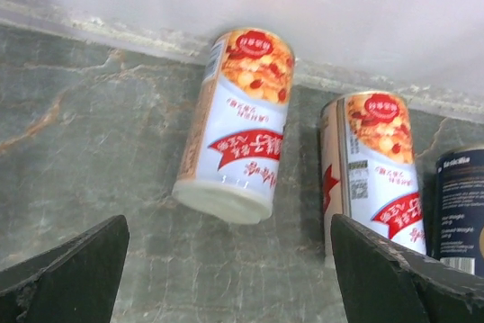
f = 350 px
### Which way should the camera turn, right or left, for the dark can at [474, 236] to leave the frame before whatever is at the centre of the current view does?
left

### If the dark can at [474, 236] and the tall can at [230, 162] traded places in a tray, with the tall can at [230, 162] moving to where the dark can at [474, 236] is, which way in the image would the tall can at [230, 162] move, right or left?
right

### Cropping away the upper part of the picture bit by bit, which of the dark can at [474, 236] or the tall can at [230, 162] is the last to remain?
the dark can

